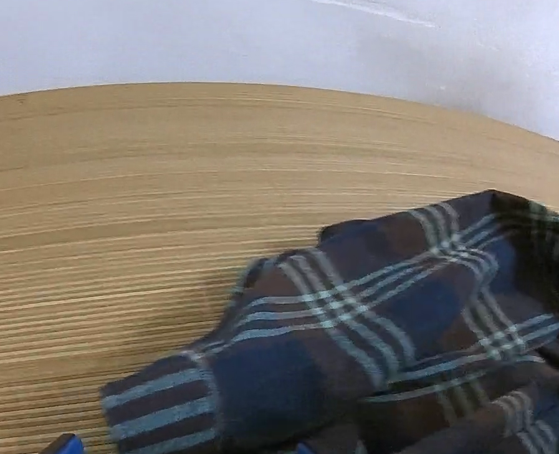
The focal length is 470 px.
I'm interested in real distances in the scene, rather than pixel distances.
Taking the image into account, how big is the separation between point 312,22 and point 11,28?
0.395m

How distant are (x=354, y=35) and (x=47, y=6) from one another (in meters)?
0.420

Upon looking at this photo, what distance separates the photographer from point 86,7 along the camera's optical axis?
503 mm

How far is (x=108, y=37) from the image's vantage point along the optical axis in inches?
21.11

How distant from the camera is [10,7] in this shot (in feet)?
1.512

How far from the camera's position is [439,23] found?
2.224 ft

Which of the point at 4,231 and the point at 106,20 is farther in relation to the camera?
the point at 106,20

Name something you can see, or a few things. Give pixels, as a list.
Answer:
- wooden table (136, 215)

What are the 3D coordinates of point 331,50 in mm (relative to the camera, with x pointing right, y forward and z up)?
(83, 653, 262)

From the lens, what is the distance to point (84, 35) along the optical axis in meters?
0.522

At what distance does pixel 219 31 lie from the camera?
58.6cm

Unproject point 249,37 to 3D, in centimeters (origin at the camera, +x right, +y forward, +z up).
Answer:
(-3.1, 60.3, 26.2)

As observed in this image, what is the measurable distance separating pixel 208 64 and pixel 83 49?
164 mm

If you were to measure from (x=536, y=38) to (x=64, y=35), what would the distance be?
77.8 cm

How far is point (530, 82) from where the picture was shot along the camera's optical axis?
78.5cm

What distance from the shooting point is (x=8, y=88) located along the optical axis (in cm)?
51.3
